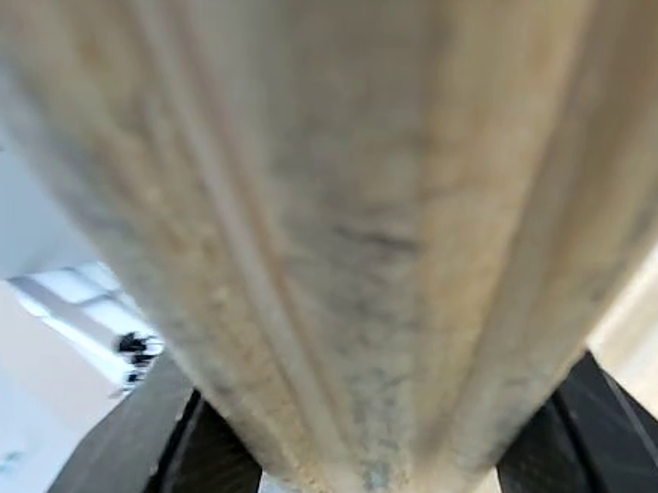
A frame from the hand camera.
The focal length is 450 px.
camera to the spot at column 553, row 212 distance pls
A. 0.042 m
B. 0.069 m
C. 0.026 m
A
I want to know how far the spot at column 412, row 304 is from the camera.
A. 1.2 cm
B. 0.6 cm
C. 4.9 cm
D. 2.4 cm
C
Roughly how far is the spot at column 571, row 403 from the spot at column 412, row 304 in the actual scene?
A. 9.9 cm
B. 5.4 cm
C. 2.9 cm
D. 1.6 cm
C
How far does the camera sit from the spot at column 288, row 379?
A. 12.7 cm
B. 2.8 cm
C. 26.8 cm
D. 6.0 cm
D
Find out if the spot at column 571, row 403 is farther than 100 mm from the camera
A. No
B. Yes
A
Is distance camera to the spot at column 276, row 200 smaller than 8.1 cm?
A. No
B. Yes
B
